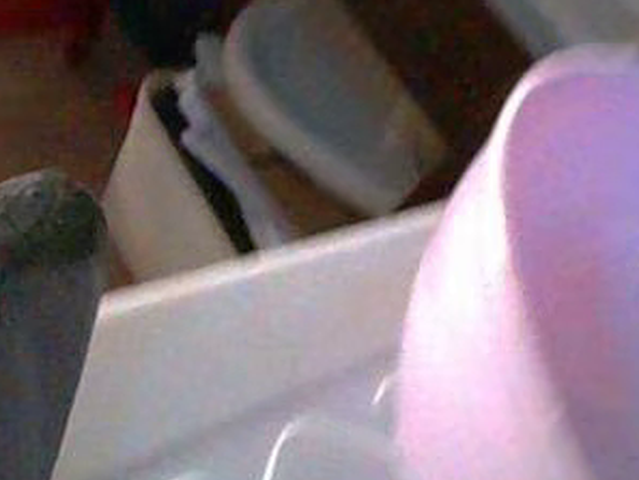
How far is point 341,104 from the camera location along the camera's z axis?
3.041ft

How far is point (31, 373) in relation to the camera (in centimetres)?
8.0

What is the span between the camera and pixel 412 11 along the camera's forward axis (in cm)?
38.4

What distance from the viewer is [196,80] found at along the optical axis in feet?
2.92

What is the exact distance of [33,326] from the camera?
0.261 feet

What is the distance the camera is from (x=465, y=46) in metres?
0.36

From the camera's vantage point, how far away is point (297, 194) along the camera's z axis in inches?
33.82
